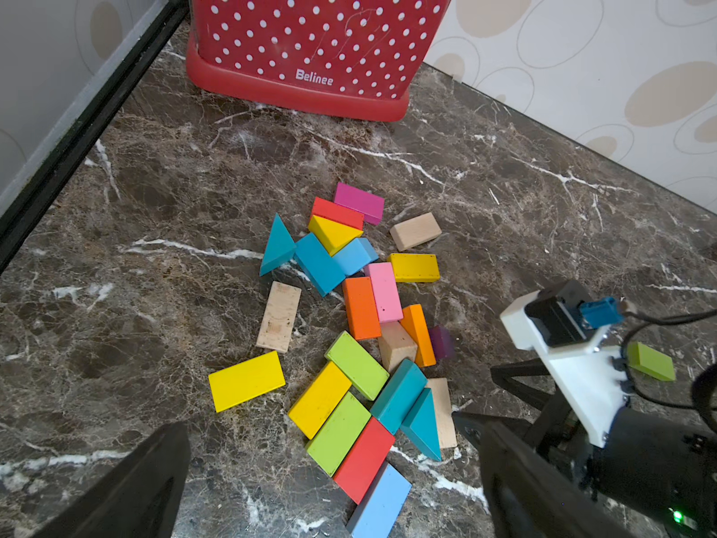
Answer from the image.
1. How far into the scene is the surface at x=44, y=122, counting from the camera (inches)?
11.6 in
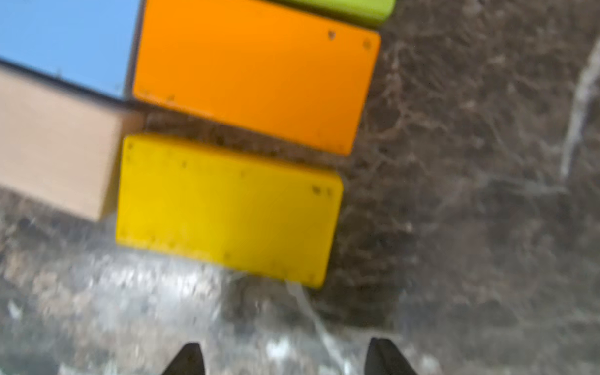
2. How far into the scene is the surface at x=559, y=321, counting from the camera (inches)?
4.3 in
